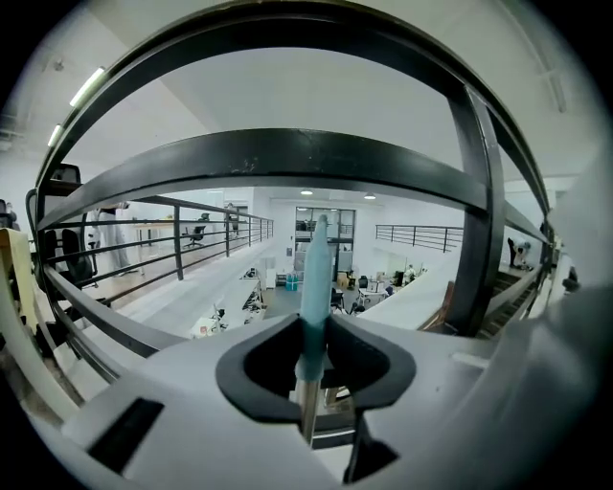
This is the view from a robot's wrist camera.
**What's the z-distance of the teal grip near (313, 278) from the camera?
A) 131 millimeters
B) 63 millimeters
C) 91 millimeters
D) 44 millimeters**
C

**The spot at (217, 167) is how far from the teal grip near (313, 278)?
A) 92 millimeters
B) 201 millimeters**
A

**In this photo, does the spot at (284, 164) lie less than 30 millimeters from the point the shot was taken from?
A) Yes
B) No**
B

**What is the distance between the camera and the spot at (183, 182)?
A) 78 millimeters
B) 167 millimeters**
A

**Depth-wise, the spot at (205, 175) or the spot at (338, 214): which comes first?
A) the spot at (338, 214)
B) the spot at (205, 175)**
B

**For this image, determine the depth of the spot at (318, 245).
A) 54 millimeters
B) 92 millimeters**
B

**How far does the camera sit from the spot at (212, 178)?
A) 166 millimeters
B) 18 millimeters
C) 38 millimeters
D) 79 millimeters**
D

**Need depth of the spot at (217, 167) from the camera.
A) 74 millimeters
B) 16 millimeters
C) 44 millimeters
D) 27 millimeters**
A

